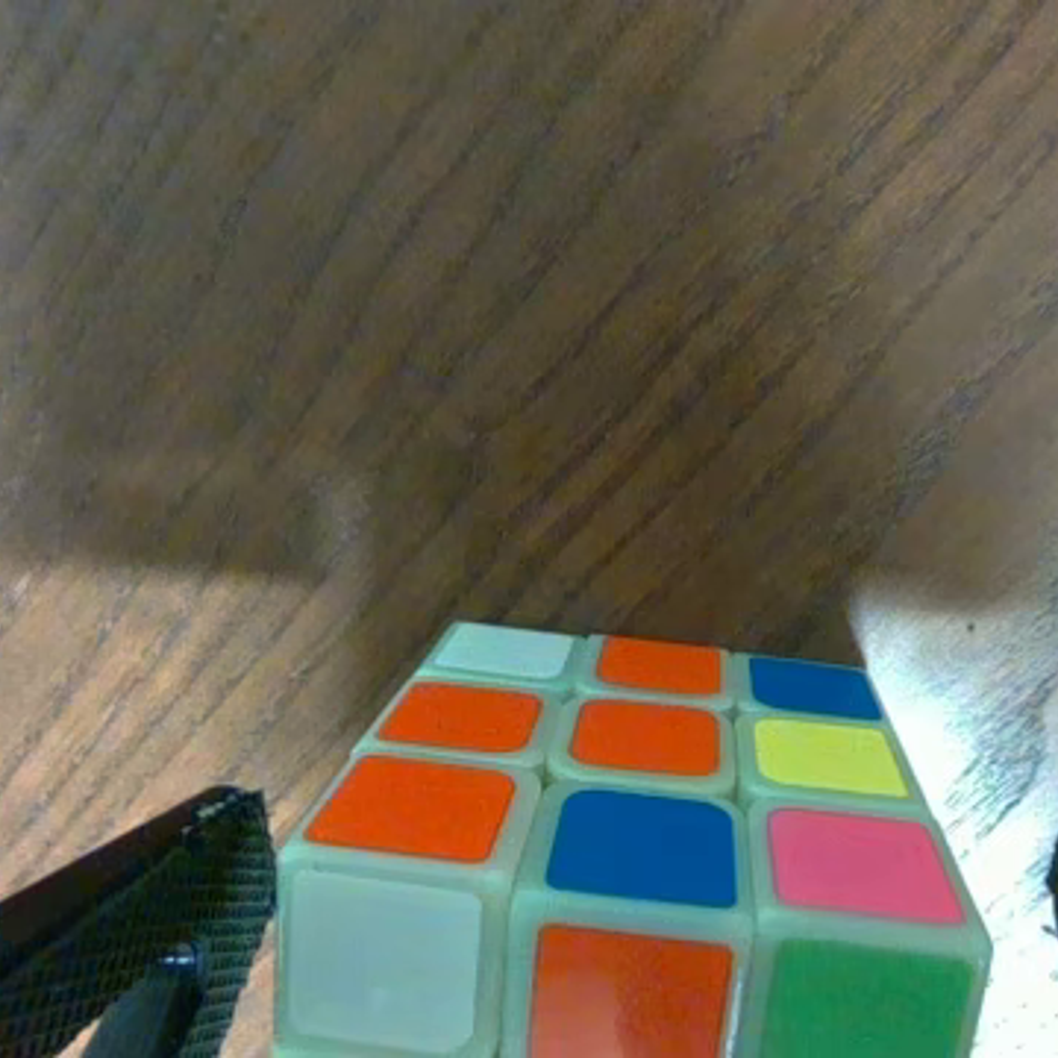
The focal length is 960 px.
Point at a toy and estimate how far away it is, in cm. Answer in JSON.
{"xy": [618, 865], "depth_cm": 7.5}
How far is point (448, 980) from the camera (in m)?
0.073
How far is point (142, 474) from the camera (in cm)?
12.5
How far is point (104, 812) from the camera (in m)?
0.137
